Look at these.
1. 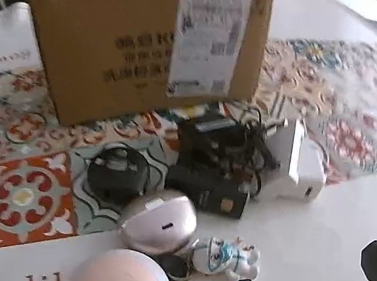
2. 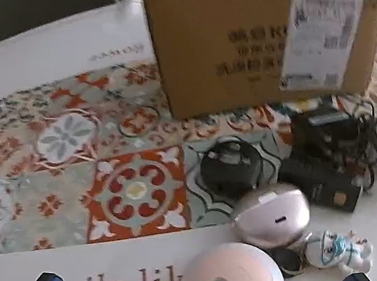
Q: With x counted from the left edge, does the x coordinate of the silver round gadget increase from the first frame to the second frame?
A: yes
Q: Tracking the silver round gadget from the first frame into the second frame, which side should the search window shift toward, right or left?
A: right
